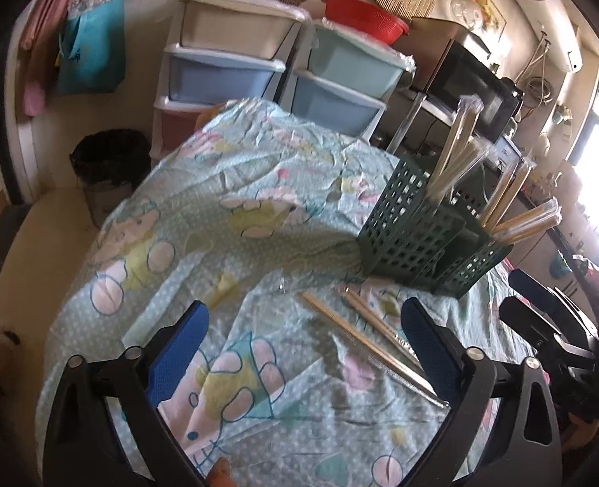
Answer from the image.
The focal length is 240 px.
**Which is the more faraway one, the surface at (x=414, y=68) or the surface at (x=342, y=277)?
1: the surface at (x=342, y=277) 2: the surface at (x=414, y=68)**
2: the surface at (x=414, y=68)

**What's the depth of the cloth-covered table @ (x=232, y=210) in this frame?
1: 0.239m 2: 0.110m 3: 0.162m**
1: 0.239m

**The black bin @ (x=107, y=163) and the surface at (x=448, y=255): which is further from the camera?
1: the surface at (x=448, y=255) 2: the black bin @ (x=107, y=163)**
2: the black bin @ (x=107, y=163)

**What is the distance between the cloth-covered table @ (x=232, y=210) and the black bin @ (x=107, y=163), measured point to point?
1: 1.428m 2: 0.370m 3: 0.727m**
3: 0.727m

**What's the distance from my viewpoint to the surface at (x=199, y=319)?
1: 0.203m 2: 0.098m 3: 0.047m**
2: 0.098m

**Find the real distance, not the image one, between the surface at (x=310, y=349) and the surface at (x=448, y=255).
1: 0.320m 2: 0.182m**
2: 0.182m

